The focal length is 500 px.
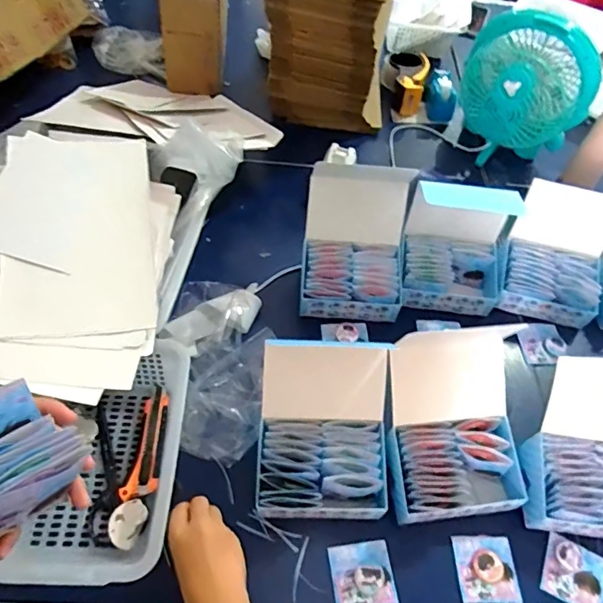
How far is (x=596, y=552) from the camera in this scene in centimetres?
60.4

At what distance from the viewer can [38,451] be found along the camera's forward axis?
30.3cm

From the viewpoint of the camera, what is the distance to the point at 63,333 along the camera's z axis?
0.57m

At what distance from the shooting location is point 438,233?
0.79m

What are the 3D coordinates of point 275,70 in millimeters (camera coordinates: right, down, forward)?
(-49, -430, 936)

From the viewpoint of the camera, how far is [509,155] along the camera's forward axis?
1.01m

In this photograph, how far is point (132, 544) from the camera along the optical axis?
55.4 centimetres

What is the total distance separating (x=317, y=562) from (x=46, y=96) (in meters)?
1.02

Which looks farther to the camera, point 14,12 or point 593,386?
point 14,12

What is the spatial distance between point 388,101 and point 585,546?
2.985 ft

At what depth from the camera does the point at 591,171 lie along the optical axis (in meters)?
0.89

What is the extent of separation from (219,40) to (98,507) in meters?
0.86

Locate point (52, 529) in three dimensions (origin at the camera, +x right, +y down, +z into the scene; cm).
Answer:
(-28.0, 25.6, 56.3)

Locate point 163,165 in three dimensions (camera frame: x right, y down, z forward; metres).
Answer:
(-0.202, -0.198, 0.734)

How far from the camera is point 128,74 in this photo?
107.6 cm

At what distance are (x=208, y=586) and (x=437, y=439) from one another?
0.30 metres

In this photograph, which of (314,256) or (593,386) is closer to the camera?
(593,386)

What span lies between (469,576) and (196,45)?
1.00 meters

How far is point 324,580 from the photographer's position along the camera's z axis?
1.832 feet

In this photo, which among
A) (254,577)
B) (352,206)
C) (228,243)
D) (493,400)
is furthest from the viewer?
(228,243)

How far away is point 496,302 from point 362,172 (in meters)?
0.28

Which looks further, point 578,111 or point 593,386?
point 578,111

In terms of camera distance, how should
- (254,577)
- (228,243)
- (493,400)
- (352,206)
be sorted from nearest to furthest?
(254,577) → (493,400) → (352,206) → (228,243)
